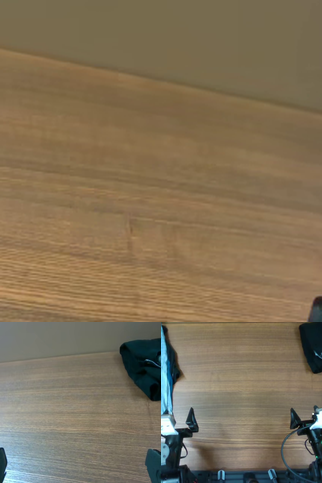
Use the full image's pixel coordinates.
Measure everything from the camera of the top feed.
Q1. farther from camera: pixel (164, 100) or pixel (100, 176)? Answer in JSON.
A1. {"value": "pixel (164, 100)"}

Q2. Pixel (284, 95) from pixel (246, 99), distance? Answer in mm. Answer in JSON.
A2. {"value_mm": 51}

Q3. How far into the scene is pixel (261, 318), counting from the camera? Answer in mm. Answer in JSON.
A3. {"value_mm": 358}

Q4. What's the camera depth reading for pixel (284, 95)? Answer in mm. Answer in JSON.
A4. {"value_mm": 682}

